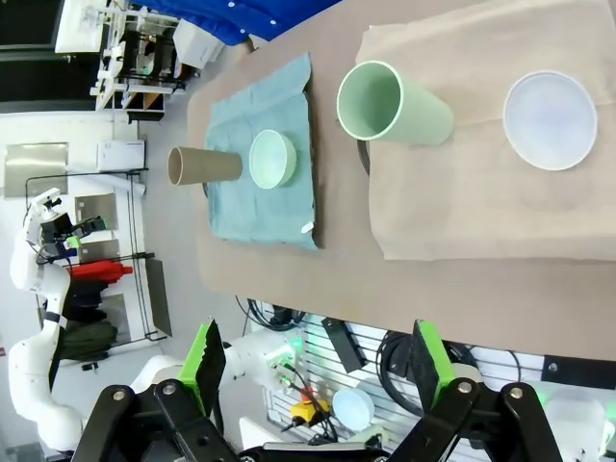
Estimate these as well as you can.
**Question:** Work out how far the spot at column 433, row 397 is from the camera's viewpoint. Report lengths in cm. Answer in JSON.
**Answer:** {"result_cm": 11.5}

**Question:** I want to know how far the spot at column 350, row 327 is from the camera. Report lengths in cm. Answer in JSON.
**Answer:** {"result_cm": 81.9}

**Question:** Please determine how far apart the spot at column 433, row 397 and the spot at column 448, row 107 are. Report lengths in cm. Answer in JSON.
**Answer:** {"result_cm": 41.4}

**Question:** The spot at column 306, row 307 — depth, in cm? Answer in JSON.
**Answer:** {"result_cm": 70.2}

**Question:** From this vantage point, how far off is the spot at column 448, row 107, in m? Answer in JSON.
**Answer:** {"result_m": 0.427}

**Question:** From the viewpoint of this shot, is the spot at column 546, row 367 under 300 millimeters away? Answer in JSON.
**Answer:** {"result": false}

